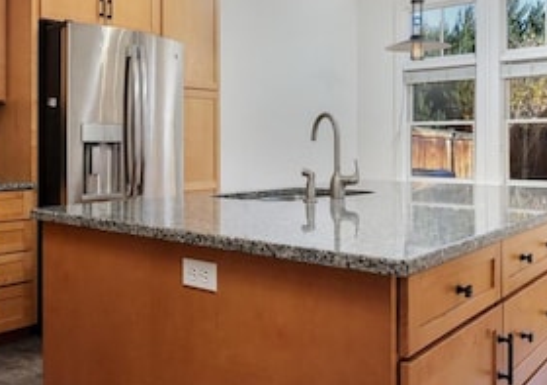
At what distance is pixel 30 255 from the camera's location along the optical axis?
10.7 feet

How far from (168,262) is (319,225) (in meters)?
0.40

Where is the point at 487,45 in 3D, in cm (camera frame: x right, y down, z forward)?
(212, -150, 638)

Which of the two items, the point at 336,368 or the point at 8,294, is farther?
the point at 8,294

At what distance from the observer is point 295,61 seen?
20.3 feet

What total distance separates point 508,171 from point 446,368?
5363 mm

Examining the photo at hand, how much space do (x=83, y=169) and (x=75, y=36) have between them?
0.72 metres

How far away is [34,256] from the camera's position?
3.30 meters

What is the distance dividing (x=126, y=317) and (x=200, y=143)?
2.76 metres

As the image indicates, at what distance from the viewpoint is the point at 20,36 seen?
126 inches

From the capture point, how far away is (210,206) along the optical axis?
1.99 m

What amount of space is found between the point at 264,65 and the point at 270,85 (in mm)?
199

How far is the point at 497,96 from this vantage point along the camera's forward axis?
20.9 feet

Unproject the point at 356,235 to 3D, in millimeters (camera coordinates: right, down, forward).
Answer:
(185, 93, 1499)

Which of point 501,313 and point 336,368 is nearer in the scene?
point 336,368

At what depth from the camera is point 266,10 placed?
18.8 ft

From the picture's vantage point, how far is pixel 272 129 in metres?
5.90

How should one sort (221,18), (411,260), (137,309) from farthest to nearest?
(221,18) → (137,309) → (411,260)

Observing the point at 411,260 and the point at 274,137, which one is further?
the point at 274,137

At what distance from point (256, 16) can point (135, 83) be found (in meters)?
2.43

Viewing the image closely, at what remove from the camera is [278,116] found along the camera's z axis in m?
5.97

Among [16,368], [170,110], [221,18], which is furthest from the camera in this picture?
[221,18]

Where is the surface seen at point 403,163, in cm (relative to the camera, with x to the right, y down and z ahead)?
(141, -36, 715)
